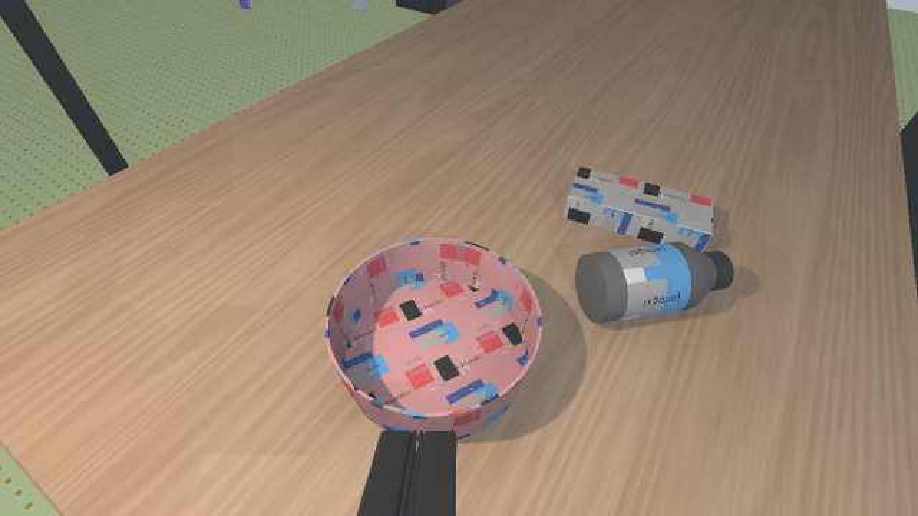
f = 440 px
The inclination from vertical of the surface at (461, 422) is 4°.
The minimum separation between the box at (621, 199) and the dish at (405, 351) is 11.8 centimetres.
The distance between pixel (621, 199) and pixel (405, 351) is 23.4 centimetres.
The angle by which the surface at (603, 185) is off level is 0°.
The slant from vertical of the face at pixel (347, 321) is 7°.
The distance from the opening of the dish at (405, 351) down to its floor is 4.2 centimetres.
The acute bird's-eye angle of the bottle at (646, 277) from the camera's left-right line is 11°.
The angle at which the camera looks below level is 47°.
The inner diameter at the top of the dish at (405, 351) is 13.2 centimetres.
